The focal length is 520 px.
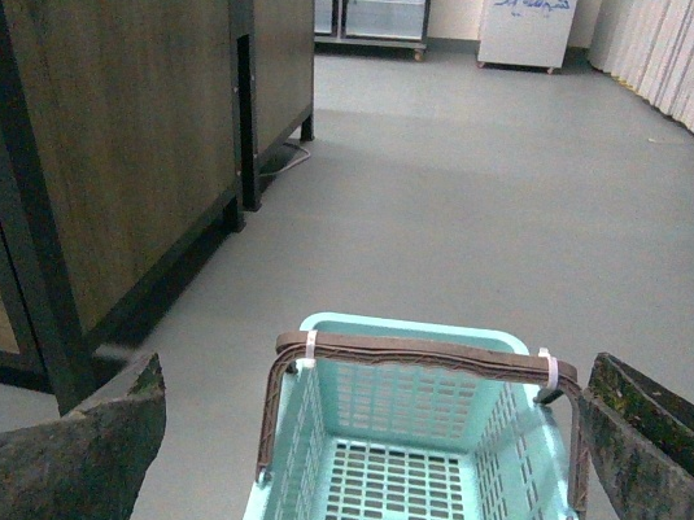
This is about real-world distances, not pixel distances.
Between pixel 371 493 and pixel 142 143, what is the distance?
63.0 centimetres

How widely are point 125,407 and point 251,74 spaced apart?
1.269 metres

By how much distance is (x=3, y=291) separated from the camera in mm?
662

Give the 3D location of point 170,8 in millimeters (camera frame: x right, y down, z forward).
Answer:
(-303, -432, 873)

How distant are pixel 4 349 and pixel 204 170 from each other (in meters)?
0.519

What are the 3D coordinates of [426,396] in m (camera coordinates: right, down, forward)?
(0.099, 0.172, 0.658)

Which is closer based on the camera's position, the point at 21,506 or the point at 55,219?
the point at 21,506

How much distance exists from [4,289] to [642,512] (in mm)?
762

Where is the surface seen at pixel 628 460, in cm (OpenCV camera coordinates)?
(4.7, 3.3, 8.7)

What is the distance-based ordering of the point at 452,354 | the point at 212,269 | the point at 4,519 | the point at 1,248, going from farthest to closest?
the point at 212,269
the point at 1,248
the point at 452,354
the point at 4,519

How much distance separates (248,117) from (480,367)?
1.024 m

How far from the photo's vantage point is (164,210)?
3.044 ft

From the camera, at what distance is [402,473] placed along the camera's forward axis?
2.177ft

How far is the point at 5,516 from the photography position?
6.0cm

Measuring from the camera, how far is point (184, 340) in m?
0.903

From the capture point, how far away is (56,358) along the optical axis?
686mm

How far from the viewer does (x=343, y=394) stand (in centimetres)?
67.2

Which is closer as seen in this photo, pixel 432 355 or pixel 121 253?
pixel 432 355

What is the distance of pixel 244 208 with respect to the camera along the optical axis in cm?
139.1

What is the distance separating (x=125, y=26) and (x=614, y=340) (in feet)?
3.256

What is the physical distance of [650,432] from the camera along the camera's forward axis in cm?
8.5

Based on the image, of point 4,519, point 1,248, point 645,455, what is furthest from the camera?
point 1,248

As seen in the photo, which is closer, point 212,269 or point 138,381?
point 138,381
